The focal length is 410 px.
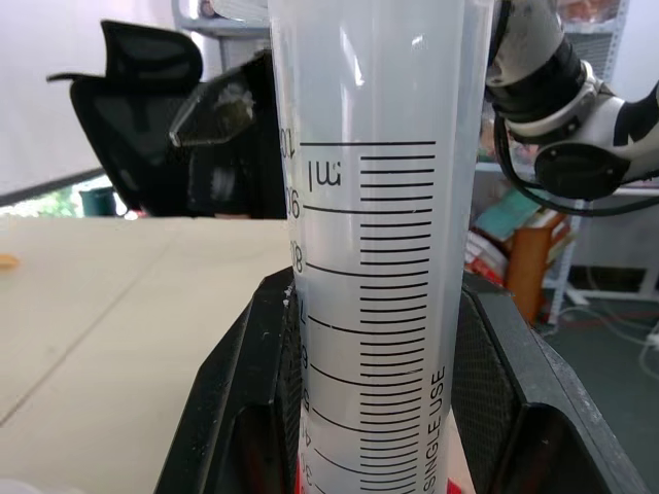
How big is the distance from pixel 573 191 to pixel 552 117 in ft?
0.206

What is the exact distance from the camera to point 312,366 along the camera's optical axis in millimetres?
83

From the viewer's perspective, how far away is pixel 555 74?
24.9 cm

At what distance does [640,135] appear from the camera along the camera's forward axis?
0.855 ft

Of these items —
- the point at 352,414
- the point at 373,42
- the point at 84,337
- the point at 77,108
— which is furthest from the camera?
the point at 77,108

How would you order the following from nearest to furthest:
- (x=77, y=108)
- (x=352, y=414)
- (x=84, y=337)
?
1. (x=352, y=414)
2. (x=84, y=337)
3. (x=77, y=108)

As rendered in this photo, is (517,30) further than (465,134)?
Yes

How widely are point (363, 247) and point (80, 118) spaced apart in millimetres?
1063

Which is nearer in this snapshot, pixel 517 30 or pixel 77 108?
pixel 517 30

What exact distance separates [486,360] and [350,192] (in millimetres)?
36

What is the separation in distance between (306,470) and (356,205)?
0.067m

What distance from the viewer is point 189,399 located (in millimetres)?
62

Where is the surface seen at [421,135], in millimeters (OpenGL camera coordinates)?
(14, 18, -63)

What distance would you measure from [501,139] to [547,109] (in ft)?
0.145

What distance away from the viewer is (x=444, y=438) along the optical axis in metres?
0.090

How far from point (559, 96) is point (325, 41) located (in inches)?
10.11

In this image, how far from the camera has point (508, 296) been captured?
0.077m

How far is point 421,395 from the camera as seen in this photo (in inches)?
3.11

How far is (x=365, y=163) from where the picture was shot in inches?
2.50

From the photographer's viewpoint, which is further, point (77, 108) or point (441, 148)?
point (77, 108)

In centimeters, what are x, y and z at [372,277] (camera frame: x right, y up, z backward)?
(0.7, -0.5, -6.9)

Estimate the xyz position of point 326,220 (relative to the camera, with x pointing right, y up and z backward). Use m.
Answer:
(-0.001, 0.005, -0.069)

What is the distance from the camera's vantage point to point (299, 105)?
0.067 metres
